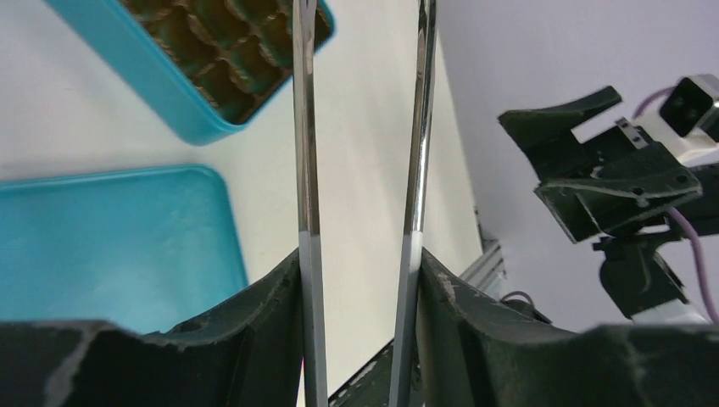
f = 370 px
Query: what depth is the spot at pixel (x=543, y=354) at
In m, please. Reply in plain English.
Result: The spot at pixel (x=543, y=354) sits about 0.043 metres away.
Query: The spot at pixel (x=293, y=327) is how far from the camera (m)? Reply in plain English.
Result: It's roughly 0.101 metres from the lens.
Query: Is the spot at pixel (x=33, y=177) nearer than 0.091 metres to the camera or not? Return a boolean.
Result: False
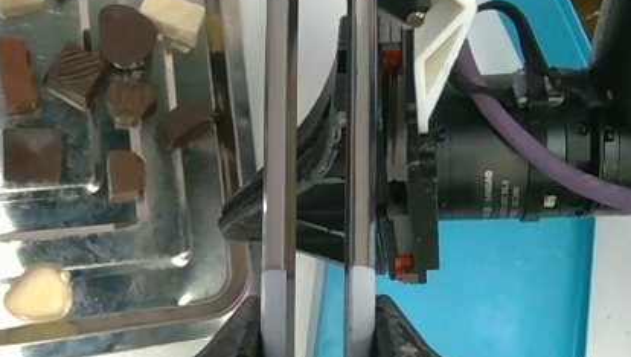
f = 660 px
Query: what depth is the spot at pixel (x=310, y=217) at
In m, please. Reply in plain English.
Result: The spot at pixel (x=310, y=217) sits about 0.274 metres away.
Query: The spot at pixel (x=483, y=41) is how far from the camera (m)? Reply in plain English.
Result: It's roughly 0.456 metres from the lens.
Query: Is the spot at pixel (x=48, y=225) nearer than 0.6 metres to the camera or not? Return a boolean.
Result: True
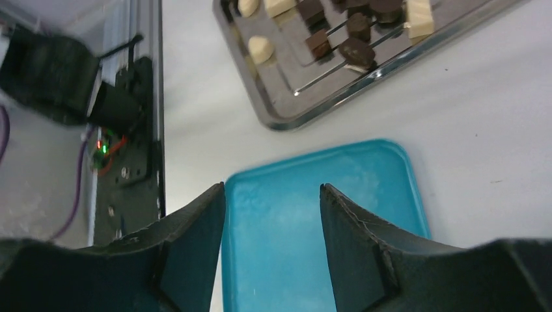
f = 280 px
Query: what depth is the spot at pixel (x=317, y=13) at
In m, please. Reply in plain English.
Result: The spot at pixel (x=317, y=13) sits about 0.298 metres away.
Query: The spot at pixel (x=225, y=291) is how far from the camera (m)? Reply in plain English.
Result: It's roughly 0.273 metres from the lens.
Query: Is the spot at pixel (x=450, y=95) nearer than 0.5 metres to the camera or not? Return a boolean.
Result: True
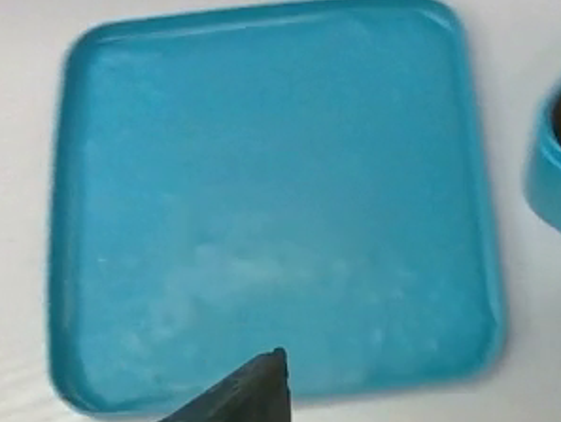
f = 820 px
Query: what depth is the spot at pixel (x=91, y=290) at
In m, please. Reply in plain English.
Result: The spot at pixel (x=91, y=290) sits about 0.369 metres away.
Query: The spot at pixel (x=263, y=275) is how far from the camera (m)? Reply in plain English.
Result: It's roughly 0.358 metres from the lens.
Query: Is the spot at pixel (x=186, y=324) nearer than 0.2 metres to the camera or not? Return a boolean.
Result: False
